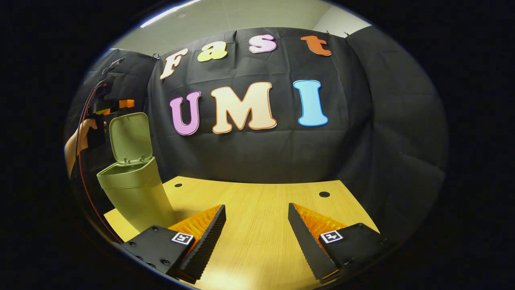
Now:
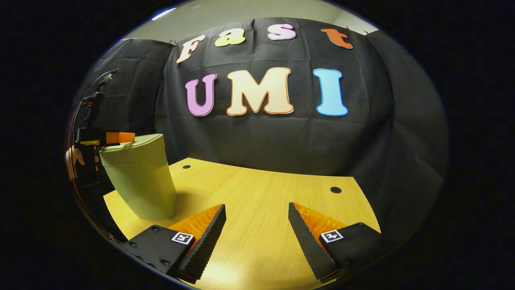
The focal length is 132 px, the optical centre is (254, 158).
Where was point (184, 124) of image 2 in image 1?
[171, 144]
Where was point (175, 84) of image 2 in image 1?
[160, 102]
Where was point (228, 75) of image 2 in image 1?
[212, 93]
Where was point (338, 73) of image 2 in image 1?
[317, 83]
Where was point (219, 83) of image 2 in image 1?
[203, 100]
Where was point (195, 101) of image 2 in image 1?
[180, 120]
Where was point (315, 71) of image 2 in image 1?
[295, 84]
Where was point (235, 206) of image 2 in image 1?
[233, 218]
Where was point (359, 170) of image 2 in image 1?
[345, 174]
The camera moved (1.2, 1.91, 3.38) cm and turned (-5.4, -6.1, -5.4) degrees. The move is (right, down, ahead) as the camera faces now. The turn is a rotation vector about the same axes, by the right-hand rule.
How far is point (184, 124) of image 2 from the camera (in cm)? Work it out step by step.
Same point in image 1: (171, 144)
Lens distortion: too large to triangulate
Estimated depth ≈ 85.2 cm
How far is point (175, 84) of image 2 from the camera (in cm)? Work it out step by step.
Same point in image 1: (160, 102)
Lens distortion: too large to triangulate
Estimated depth ≈ 73.8 cm
